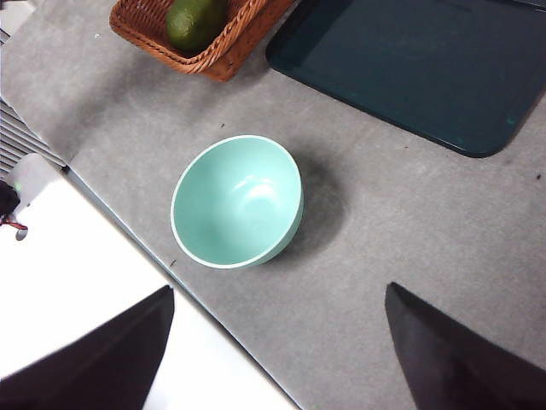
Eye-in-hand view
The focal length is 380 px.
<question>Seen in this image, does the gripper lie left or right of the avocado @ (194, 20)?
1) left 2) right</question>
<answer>2)</answer>
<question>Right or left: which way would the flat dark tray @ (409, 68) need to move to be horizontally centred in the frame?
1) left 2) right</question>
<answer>1)</answer>
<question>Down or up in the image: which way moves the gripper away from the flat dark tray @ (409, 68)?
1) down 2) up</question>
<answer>1)</answer>
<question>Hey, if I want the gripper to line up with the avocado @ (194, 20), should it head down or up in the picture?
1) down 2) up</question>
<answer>2)</answer>
